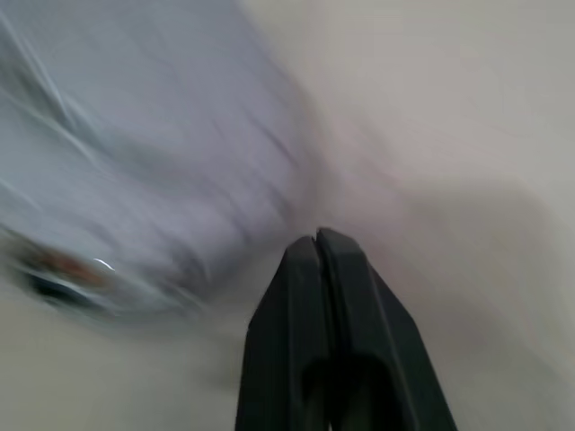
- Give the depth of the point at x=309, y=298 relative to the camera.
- 6.4 centimetres
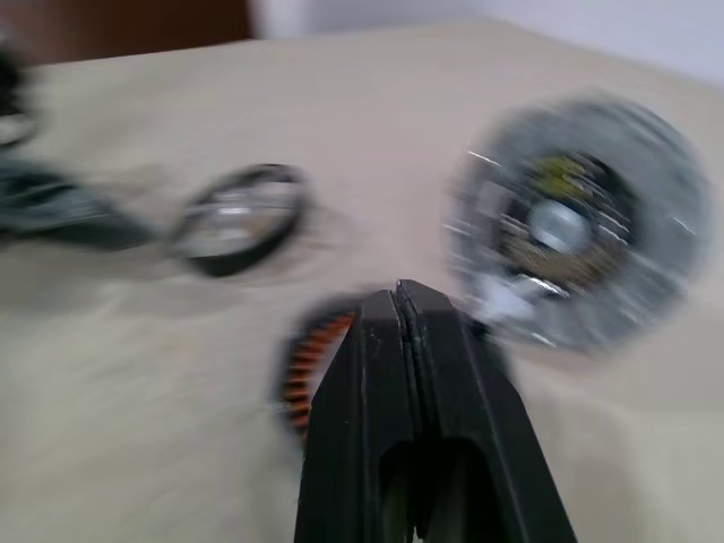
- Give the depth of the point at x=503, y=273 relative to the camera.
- 17.7 centimetres
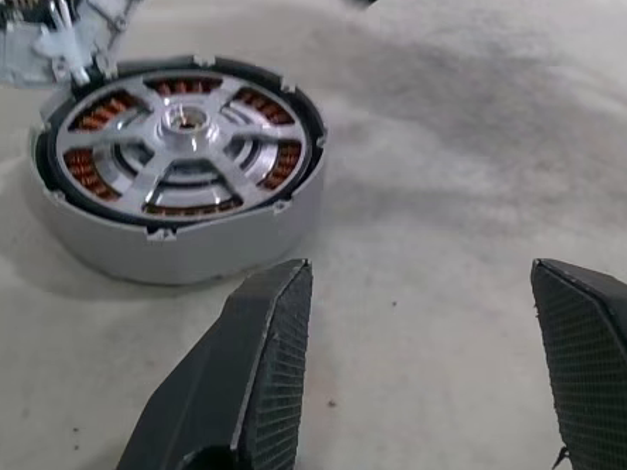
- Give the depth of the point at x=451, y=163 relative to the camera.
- 23.1 centimetres
